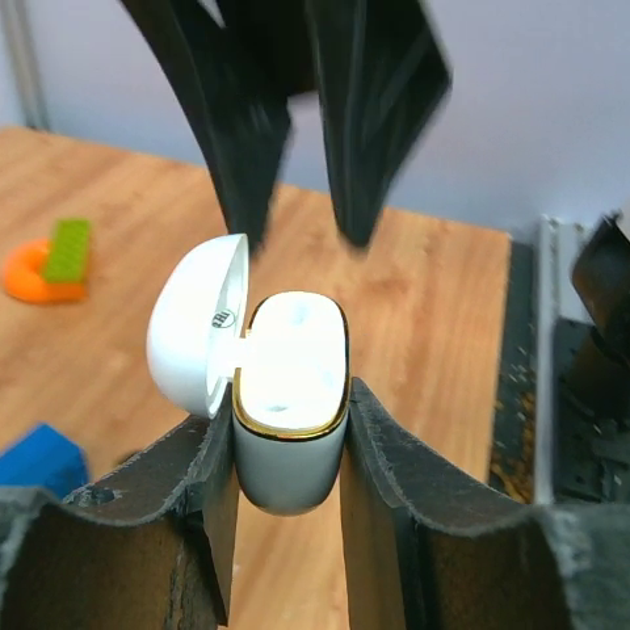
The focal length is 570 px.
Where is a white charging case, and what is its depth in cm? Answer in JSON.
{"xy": [282, 360], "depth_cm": 11.7}
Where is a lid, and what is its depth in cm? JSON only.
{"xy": [197, 315], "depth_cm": 10.3}
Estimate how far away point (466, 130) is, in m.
0.663
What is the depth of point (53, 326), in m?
0.486
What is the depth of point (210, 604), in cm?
8.2
